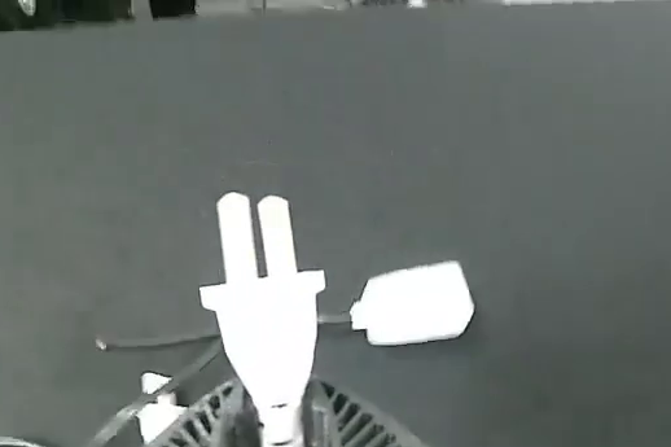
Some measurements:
Q1. If you set aside whichever of the plug and the socket is farther from the camera, is the socket what remains?
A1. no

Q2. If the arm drove the camera straight at either of the socket or the plug at the same speed, which would leave more time to stop before impact?
A2. the socket

Q3. If you traced a finger across the picture starting from its left side, would it hit the socket after the plug?
A3. yes

Q4. If this image were mirrored left-to-right, would the plug then be to the right or left of the socket?
A4. right

